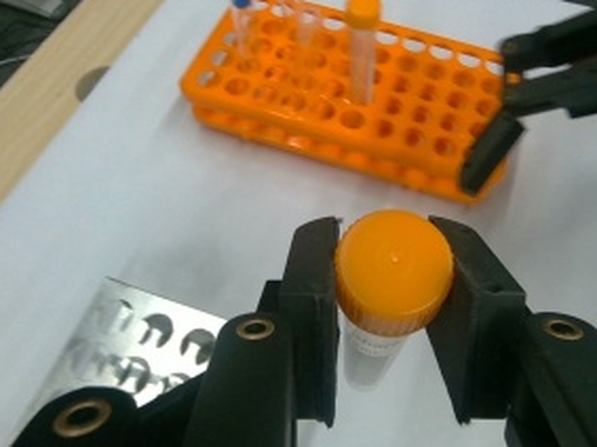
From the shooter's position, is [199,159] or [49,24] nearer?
[199,159]

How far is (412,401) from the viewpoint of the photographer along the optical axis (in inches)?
11.14

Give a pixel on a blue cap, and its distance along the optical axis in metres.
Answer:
[239,5], 0.292 metres

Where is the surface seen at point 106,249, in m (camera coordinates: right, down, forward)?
(-0.137, 0.019, 0.342)

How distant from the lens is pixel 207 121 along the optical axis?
36.7 centimetres

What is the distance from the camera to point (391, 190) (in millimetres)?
351

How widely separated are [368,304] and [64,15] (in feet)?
5.431

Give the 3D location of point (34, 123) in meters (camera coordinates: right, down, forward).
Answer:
(-0.231, -0.088, 0.424)

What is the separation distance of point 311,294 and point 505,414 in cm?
4.0

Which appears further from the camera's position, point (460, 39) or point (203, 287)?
point (460, 39)

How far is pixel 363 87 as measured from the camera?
0.313 meters

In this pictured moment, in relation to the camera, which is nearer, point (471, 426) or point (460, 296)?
point (460, 296)

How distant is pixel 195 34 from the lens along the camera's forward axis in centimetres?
43.6

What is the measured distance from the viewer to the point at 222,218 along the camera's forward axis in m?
0.348

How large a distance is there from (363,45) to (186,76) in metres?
0.142

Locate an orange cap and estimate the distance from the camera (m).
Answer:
[363,7], 0.257 m

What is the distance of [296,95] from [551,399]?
30.6 cm

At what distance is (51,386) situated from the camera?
22.8 cm

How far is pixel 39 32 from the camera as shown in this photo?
4.609 feet
